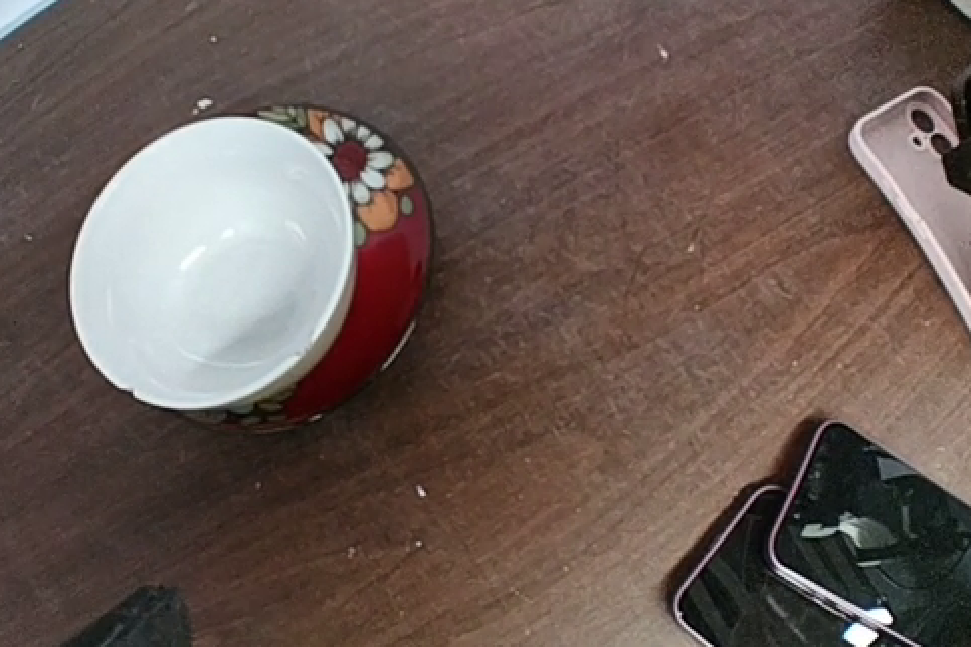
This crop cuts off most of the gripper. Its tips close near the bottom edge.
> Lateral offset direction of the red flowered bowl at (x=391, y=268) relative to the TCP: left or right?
That's left.
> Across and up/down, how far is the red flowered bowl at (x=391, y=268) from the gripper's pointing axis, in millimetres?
The gripper should go 31 mm left and 24 mm down.
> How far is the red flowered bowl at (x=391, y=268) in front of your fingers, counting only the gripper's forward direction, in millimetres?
200 mm along the approach axis.
